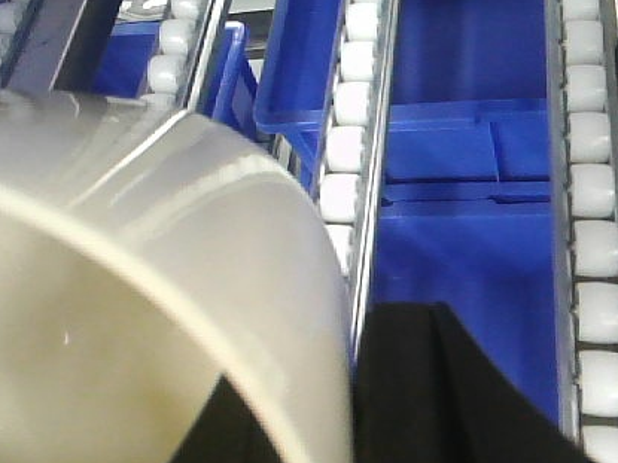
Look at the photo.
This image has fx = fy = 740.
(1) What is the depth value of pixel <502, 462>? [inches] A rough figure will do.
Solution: 3 in
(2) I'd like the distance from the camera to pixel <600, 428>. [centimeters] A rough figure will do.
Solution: 34 cm
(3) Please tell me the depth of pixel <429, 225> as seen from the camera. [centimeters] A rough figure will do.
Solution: 82 cm
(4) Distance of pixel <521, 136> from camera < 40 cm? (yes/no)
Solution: No
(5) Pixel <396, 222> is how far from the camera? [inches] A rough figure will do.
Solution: 32 in
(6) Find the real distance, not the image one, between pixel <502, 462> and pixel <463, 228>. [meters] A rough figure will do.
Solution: 0.77 m
